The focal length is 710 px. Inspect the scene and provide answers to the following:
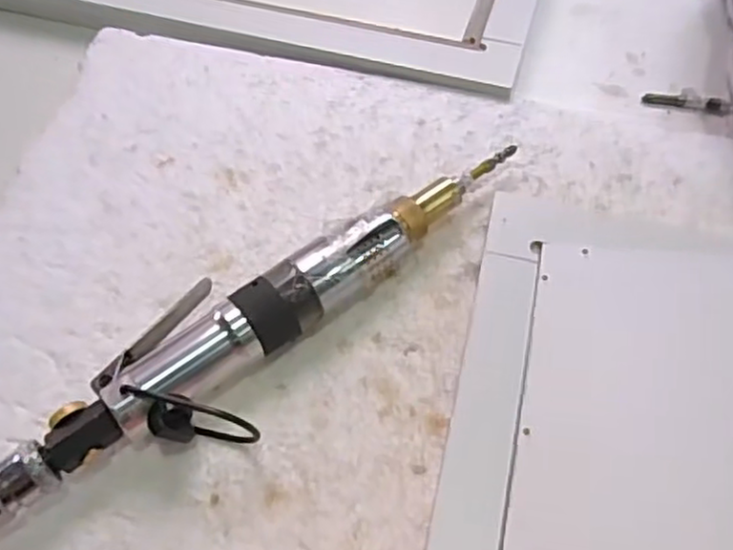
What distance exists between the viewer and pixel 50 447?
300 millimetres

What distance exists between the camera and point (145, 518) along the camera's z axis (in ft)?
1.02

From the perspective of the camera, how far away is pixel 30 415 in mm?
336

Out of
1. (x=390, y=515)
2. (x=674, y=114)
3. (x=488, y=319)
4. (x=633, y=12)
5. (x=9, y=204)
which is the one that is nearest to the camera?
(x=390, y=515)

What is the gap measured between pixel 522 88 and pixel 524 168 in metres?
0.08

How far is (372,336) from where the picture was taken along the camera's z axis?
0.35 meters

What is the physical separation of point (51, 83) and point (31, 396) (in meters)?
0.28

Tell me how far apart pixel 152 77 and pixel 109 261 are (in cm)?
13.9

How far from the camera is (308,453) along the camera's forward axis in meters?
0.32

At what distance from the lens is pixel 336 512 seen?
0.31 meters

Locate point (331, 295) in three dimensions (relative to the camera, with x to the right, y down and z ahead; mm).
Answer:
(-16, 9, 340)

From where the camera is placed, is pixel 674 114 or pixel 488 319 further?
pixel 674 114

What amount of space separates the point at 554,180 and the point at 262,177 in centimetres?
16.6

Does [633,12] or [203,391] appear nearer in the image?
[203,391]

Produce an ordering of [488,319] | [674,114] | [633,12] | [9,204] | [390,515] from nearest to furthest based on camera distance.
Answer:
[390,515] < [488,319] < [9,204] < [674,114] < [633,12]

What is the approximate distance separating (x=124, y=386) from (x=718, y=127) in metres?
0.38

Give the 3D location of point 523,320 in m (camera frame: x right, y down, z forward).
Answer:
(0.074, 0.021, 0.339)

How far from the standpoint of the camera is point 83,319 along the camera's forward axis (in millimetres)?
361

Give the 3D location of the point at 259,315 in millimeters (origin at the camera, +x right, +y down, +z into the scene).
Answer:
(-48, 18, 323)

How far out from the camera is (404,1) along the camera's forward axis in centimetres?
52.8

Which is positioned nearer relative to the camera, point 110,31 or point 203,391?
point 203,391

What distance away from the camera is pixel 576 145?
411mm

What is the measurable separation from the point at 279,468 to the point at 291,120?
207 millimetres
